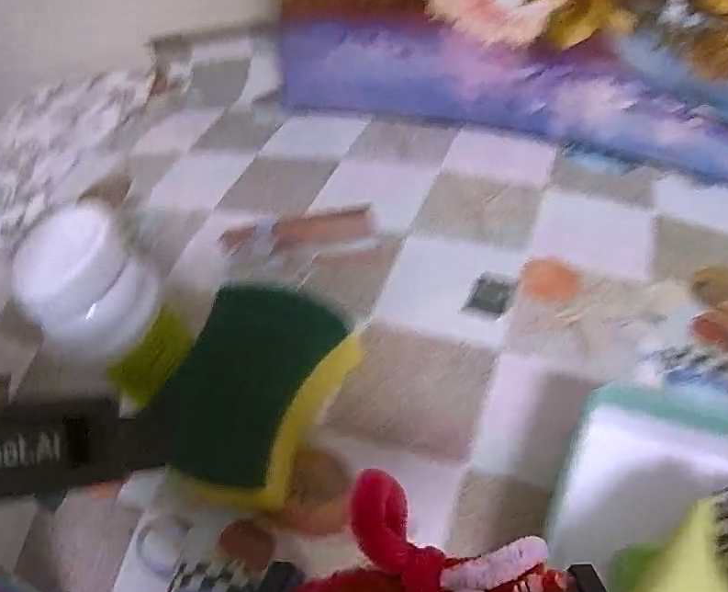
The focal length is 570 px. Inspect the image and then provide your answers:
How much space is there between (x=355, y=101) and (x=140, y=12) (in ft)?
1.03

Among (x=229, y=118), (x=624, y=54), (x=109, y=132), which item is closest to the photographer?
(x=624, y=54)

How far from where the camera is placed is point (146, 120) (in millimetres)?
474

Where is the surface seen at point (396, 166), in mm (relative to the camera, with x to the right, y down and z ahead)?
(19, -84, 358)

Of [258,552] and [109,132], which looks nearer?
[258,552]

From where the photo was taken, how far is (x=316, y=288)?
0.984ft

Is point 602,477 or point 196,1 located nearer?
point 602,477

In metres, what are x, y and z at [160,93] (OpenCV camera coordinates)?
(-0.199, -0.206, 0.506)

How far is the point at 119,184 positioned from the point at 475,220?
0.899 ft

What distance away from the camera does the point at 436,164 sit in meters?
0.35

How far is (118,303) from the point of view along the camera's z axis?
8.33 inches

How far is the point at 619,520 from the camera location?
0.633ft

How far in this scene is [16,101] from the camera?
63.0 cm

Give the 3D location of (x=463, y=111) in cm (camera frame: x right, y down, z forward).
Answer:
(6.4, -13.0, 37.3)

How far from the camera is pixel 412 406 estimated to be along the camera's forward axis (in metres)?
0.24

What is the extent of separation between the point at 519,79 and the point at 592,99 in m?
0.05

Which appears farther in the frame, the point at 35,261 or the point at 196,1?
the point at 196,1

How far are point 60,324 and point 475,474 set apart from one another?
0.18 m

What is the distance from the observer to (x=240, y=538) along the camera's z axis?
21.7 cm

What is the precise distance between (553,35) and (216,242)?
0.24 meters

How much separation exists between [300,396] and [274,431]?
19mm

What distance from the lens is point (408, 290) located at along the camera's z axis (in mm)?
288

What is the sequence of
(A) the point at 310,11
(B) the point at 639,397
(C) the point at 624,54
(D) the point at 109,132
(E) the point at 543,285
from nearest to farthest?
1. (B) the point at 639,397
2. (E) the point at 543,285
3. (C) the point at 624,54
4. (A) the point at 310,11
5. (D) the point at 109,132
